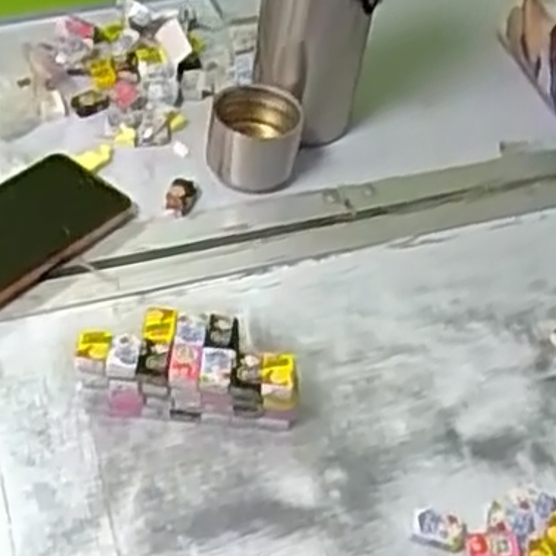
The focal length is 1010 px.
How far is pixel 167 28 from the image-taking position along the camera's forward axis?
2.554 ft

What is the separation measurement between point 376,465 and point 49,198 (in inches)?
10.82

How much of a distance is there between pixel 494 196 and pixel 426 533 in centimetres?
27.9

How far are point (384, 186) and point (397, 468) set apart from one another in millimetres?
231

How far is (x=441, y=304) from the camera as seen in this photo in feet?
2.10

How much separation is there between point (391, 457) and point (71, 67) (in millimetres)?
384

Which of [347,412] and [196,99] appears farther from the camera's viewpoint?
[196,99]

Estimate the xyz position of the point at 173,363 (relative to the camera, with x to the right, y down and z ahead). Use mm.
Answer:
(-57, 46, 542)

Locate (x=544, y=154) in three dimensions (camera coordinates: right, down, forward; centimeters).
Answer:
(19.5, -9.1, 75.2)

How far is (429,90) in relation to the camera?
79.8 cm

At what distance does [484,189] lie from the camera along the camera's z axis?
0.72 meters

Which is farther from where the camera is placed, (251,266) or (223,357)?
(251,266)

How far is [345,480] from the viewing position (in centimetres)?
54.8

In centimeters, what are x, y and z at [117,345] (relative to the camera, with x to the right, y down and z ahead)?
(-8.7, 3.7, 54.0)

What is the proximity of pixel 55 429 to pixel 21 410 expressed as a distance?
2.3 centimetres

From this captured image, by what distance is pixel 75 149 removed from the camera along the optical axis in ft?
2.27

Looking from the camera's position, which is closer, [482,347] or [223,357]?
[223,357]

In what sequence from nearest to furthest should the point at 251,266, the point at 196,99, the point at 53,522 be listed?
the point at 53,522, the point at 251,266, the point at 196,99

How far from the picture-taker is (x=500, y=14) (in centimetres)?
81.1

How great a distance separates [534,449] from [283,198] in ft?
0.77

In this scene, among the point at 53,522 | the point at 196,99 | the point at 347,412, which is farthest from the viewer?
the point at 196,99

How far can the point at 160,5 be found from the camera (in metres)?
0.81

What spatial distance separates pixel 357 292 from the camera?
25.26 inches
